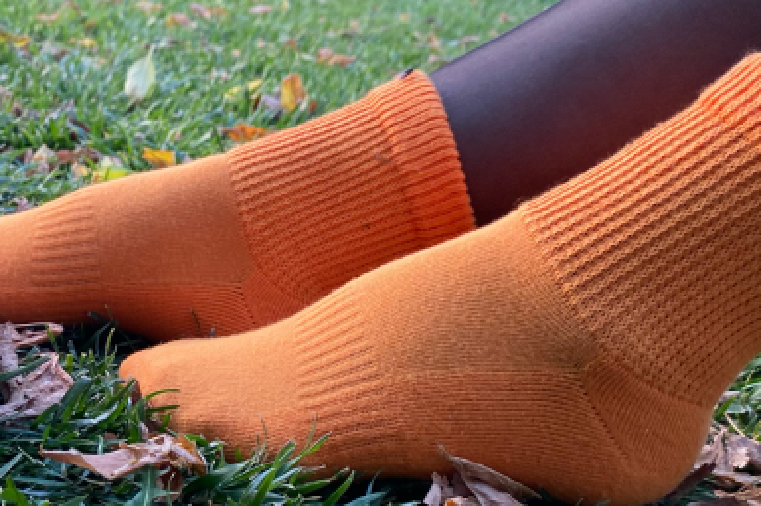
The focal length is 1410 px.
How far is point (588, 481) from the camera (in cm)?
58.8
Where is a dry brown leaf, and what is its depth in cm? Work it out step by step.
Location: (137, 457)
Endpoints: (40, 453), (200, 455)
Size in pixels = sqrt((200 - 40)^2 + (455 - 453)^2) = 160 px
True size ≈ 6.2 cm
Depth = focal length * true size / size in pixels = 1410 * 6.2 / 160 = 54.6 cm
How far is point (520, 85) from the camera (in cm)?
69.1
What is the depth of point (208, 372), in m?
0.613
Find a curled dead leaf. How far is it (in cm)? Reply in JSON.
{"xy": [501, 503], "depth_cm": 56.8}
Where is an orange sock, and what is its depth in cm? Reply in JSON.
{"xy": [572, 311], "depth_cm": 56.4}
